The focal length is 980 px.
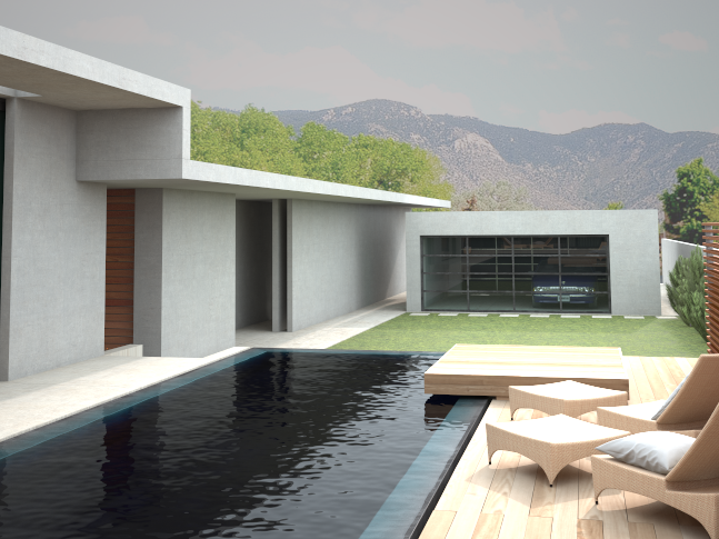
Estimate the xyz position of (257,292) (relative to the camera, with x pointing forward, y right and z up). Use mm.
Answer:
(24505, -2523, -557)

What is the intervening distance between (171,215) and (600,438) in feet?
33.2

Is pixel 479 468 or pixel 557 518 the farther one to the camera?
pixel 479 468

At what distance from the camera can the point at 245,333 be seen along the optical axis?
22.0 meters

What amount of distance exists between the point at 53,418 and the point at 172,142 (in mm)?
4330

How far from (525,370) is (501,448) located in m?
3.16

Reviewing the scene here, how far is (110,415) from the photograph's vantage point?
31.0ft

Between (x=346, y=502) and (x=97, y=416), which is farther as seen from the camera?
(x=97, y=416)

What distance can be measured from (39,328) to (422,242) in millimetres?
16823

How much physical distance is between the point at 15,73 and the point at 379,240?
22488mm

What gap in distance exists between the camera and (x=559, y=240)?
2694 cm

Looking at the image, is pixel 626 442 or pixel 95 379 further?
pixel 95 379

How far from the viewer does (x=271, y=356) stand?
13.5 metres

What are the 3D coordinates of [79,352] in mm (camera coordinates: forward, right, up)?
(13019, -3646, -1069)

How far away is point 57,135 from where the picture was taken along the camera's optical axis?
12246 millimetres

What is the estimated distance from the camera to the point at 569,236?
26.9 metres

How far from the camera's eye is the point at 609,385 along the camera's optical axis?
983 cm

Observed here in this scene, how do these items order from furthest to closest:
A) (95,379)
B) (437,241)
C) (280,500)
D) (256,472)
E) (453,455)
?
(437,241)
(95,379)
(453,455)
(256,472)
(280,500)

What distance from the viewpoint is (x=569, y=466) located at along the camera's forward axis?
740 cm

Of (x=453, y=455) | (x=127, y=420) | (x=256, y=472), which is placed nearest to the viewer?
(x=256, y=472)

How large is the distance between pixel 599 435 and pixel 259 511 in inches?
96.3

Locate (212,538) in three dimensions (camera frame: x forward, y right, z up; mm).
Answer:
(5814, -831, -1502)

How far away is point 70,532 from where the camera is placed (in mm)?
5932
